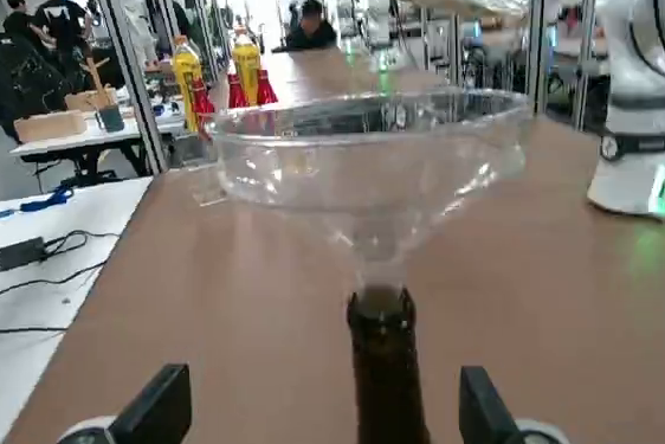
Q: am i left of the funnel at (369, 165)
A: Yep.
Q: Where is the funnel at (369, 165) vertically relative to where my hand is pointing, in the wrist camera image?
A: Up by 2.7 inches.
Q: What's the depth to the funnel at (369, 165)?
A: 5.6 inches.
